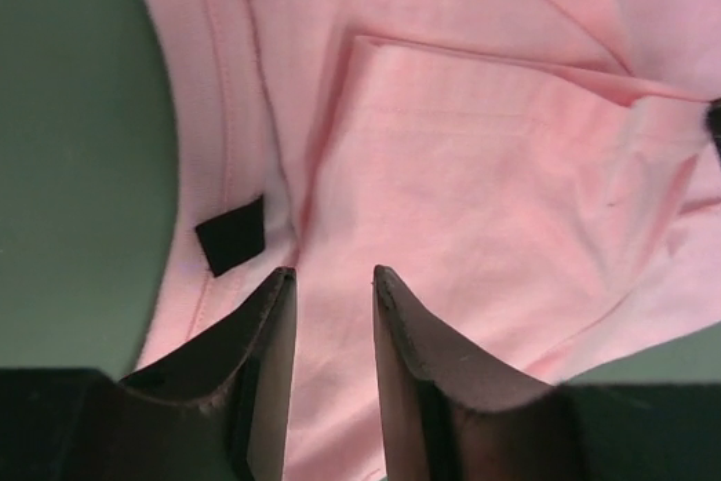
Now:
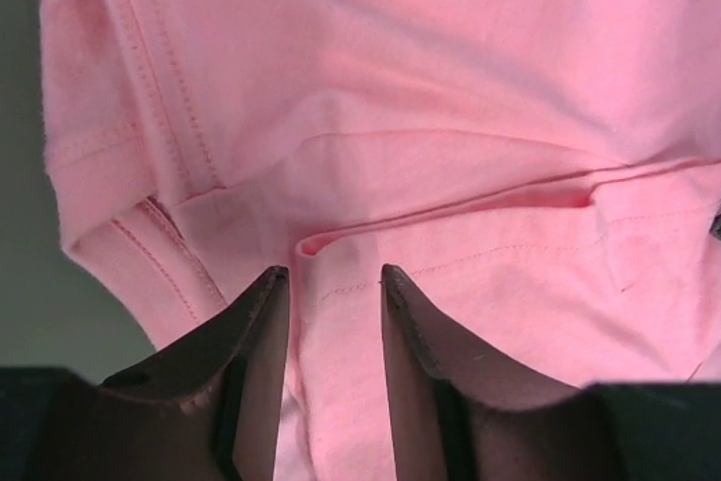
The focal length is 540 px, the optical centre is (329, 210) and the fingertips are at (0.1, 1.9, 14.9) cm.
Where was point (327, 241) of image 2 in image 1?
[385, 43]
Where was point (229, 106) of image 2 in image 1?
out of view
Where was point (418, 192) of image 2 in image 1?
[476, 28]
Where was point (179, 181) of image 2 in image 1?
out of view
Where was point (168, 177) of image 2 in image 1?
out of view
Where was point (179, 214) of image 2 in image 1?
out of view
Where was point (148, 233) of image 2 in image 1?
out of view
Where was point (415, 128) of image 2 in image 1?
out of view
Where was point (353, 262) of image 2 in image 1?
[402, 80]
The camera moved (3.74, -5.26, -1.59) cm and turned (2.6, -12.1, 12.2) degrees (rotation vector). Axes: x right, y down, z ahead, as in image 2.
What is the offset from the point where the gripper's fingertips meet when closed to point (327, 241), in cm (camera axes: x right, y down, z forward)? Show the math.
Same point in image 1: (385, 43)
Lens distortion: small
Without the rotation = (385, 43) rotated by (-2.6, 12.1, -12.2) degrees = (466, 43)
Shift in y = 43 - 241 = -198 px
Pixels from centre = 43 - 210 = -167 px
Depth = (focal length * move down - pixels from centre * move ahead) / shift = (540 * (-5.26) - (-167) * (-1.59)) / (-198) = (-2840.4 - 265.53) / (-198) = -3105.93 / (-198) = 15.7 cm
Right of the camera = (x - centre x) * depth / focal length = (327 - 329) * 15.7 / 540 = -0.1 cm
Down from the camera = (y - centre y) * depth / focal length = (241 - 210) * 15.7 / 540 = 0.9 cm
From the fingertips = (right, down, depth) - fingertips = (-0.1, 0.9, 15.7) - (0.1, 1.9, 14.9) = (-0.2, -1.0, 0.8) cm
Between the fingers? maybe
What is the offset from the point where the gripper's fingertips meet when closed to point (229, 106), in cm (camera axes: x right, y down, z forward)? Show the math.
Same point in image 1: out of view, so can't triangulate
Depth: about 13.3 cm
Right of the camera = (x - centre x) * depth / focal length = (229 - 329) * 13.3 / 540 = -2.5 cm
Down from the camera = (y - centre y) * depth / focal length = (106 - 210) * 13.3 / 540 = -2.6 cm
From the fingertips = (right, down, depth) - fingertips = (-2.5, -2.6, 13.3) - (0.1, 1.9, 14.9) = (-2.6, -4.5, -1.6) cm
Between the fingers? no
